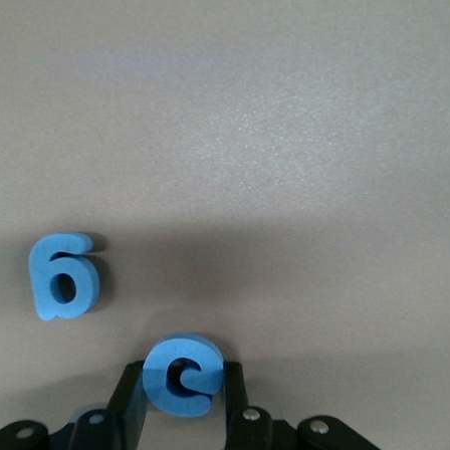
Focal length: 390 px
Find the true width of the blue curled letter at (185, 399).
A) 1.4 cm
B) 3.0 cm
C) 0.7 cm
B) 3.0 cm
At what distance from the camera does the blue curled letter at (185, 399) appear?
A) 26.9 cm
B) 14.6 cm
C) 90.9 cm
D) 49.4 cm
B) 14.6 cm
